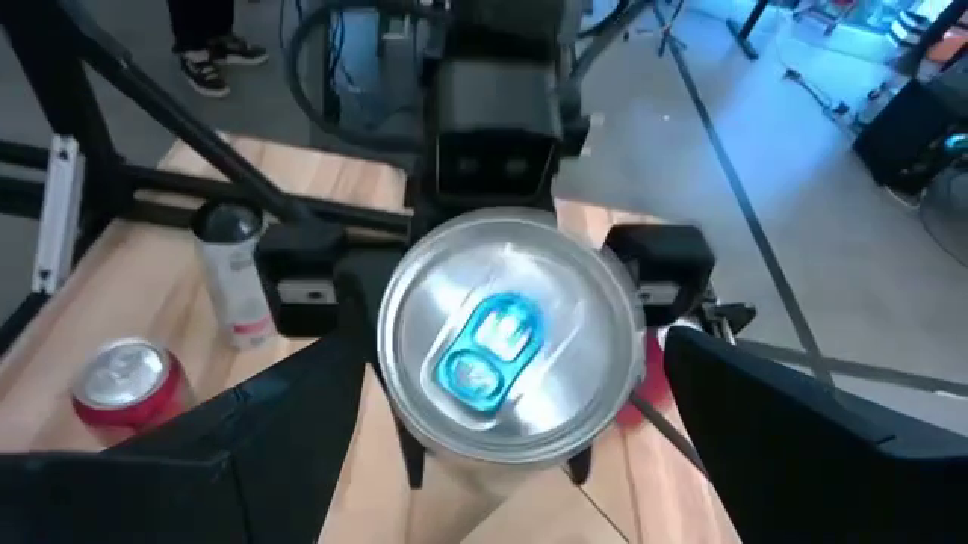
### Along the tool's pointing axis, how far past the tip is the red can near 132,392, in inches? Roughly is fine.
7

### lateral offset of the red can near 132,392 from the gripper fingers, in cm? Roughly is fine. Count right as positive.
-24

